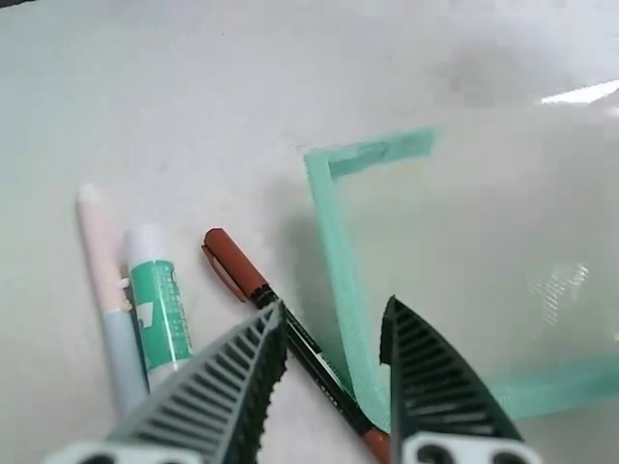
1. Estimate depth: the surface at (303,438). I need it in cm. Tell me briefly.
The surface at (303,438) has a depth from the camera of 17.4 centimeters.
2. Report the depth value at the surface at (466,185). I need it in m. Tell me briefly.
Looking through the camera, the surface at (466,185) is about 0.224 meters away.
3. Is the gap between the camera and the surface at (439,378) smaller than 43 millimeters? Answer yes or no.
no
